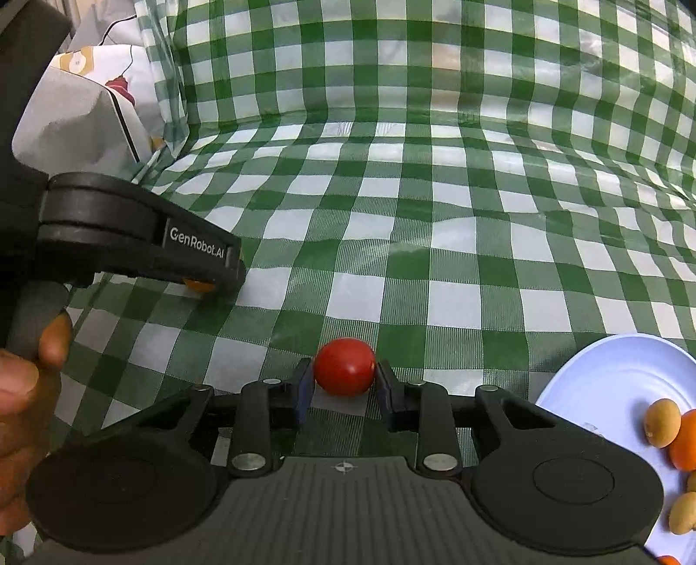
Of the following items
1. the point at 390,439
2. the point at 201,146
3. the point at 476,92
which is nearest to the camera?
the point at 390,439

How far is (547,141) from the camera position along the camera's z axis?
0.30 metres

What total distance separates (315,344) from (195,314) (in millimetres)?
82

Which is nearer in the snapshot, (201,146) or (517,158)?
(517,158)

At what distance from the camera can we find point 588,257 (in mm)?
193

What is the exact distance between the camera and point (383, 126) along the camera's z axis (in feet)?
1.08

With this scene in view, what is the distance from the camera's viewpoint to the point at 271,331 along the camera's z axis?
18.6cm

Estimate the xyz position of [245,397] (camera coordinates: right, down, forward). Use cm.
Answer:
(-2.8, 3.0, 8.4)

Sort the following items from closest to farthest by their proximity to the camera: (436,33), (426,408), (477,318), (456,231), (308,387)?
(426,408) → (308,387) → (477,318) → (456,231) → (436,33)

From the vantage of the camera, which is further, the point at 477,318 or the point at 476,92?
the point at 476,92

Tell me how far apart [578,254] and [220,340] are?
0.836ft

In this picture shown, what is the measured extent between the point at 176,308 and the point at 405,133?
0.917 feet

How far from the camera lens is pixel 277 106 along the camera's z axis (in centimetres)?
34.5

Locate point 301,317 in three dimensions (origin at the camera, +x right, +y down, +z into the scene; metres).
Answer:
(-0.026, 0.016, 0.191)

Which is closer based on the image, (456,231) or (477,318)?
(477,318)

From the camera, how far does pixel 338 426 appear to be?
0.494ft

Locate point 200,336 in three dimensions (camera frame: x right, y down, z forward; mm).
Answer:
(-88, 28, 182)

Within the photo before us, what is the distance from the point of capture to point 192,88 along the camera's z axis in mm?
331

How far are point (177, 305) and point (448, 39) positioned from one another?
367 mm

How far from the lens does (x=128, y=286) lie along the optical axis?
20.7 centimetres

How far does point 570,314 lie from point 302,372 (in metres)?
0.17

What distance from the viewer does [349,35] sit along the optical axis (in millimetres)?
279

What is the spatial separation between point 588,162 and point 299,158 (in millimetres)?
314
